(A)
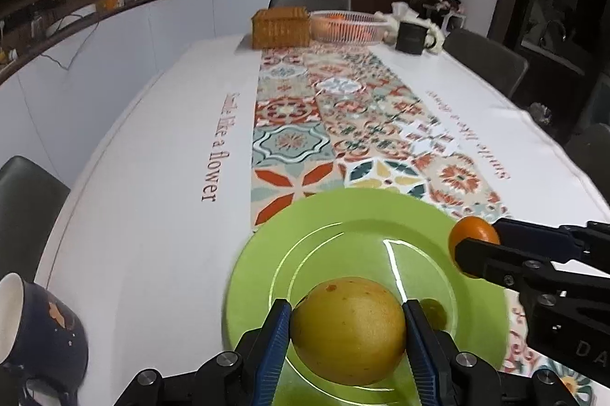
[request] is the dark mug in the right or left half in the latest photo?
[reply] right
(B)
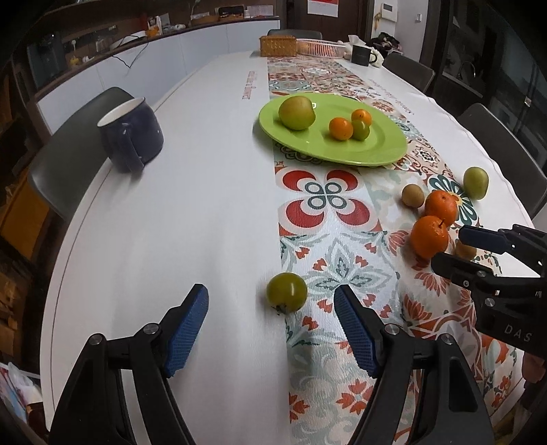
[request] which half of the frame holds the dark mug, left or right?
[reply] left
